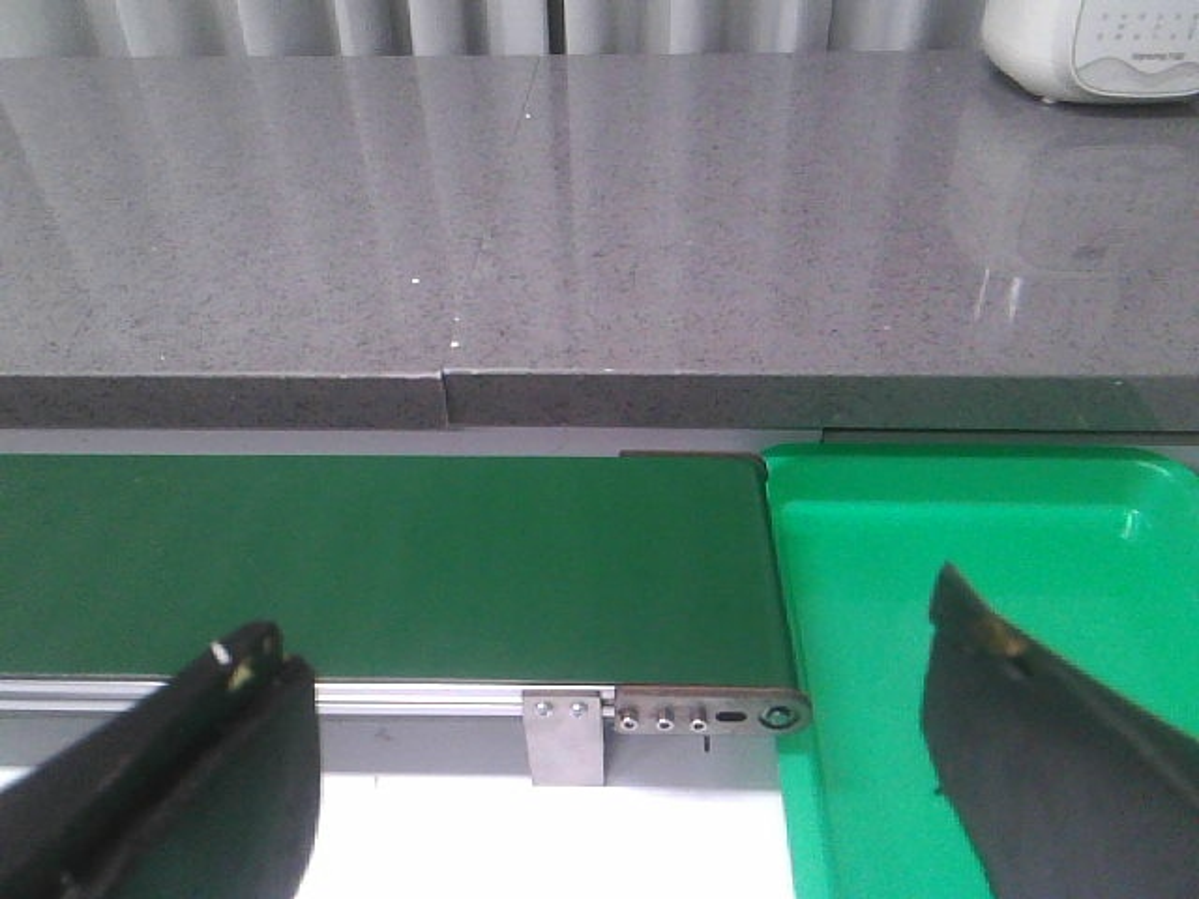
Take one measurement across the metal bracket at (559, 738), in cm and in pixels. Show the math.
Real size ≈ 3.3 cm
Opposite edges: (527, 738), (602, 738)
Size in pixels = 602 − 527 = 75 px
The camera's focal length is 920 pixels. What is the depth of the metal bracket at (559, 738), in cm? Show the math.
Depth = focal length × real size / size in pixels = 920 × 3.3 / 75 = 40.5 cm
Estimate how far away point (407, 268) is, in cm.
62.6
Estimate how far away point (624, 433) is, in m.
0.549
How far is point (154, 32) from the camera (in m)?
1.033
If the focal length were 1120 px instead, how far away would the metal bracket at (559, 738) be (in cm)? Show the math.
Depth = focal length × real size / size in pixels = 1120 × 3.3 / 75 = 49.3 cm
